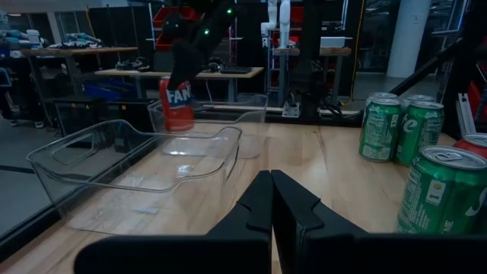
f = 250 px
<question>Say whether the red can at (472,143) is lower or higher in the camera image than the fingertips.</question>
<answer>higher</answer>
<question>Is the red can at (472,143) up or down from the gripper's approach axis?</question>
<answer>down</answer>
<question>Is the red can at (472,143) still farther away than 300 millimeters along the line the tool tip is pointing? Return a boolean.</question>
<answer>false</answer>
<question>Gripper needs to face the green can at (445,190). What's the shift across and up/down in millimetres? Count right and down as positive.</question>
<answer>[187, 73]</answer>
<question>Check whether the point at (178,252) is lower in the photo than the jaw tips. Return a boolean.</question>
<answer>true</answer>
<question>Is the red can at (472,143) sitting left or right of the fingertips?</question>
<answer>right</answer>
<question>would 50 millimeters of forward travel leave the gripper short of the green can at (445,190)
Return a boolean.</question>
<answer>true</answer>
